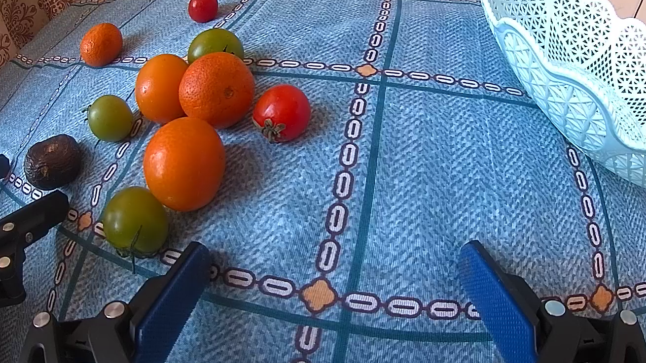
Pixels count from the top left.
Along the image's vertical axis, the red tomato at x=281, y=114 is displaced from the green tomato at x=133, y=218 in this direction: up.
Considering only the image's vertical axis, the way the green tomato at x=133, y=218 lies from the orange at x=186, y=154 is down.
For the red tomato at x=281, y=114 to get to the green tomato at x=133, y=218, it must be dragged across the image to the left.
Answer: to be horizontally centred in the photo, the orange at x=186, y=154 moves right.
